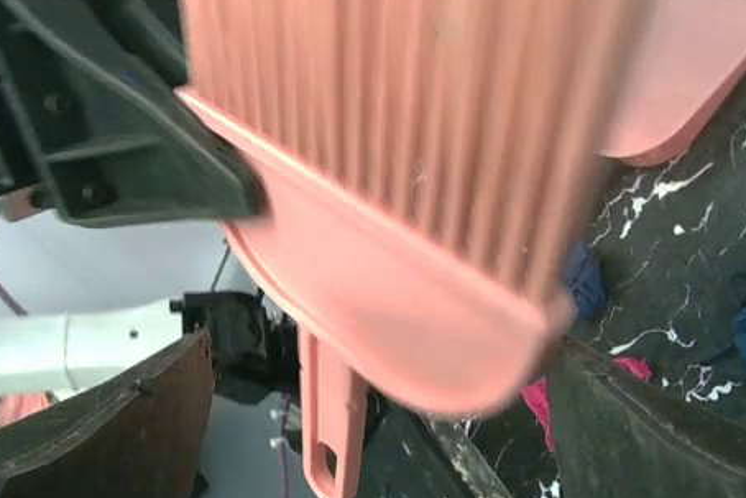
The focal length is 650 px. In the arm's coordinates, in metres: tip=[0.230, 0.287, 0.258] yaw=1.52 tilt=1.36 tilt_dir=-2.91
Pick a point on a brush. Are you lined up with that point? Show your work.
Brush: at (409, 48)
Where the gripper would land, going straight down: (390, 349)
Gap right in the image ≈ 0.047 m
Gap up in the image ≈ 0.040 m
Image right, in the arm's axes = (cos(yaw), sin(yaw)) = (cos(1.52), sin(1.52)) = (0.051, 0.999)
Image up, in the arm's axes = (-sin(yaw), cos(yaw)) = (-0.999, 0.051)
Move = gap right × image right + gap up × image up = 0.047 × (0.051, 0.999) + 0.040 × (-0.999, 0.051) = (-0.038, 0.049) m
Target = tip + move = (0.230, 0.287) + (-0.038, 0.049) = (0.192, 0.336) m
Distance to move = √((-0.038)² + 0.049²) = 0.062 m
Lined up (within 0.02 m)? 0.062 ≥ 0.02, so no
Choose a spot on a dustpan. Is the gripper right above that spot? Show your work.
Dustpan: at (720, 9)
Where the gripper would land, going straight down: (390, 349)
Gap right in the image ≈ 0.005 m
Gap up in the image ≈ 0.222 m
Image right, in the arm's axes = (cos(yaw), sin(yaw)) = (cos(1.52), sin(1.52)) = (0.051, 0.999)
Image up, in the arm's axes = (-sin(yaw), cos(yaw)) = (-0.999, 0.051)
Move = gap right × image right + gap up × image up = 0.005 × (0.051, 0.999) + 0.222 × (-0.999, 0.051) = (-0.222, 0.016) m
Target = tip + move = (0.230, 0.287) + (-0.222, 0.016) = (0.008, 0.303) m
Distance to move = √((-0.222)² + 0.016²) = 0.223 m
Lined up (within 0.02 m)? 0.223 ≥ 0.02, so no
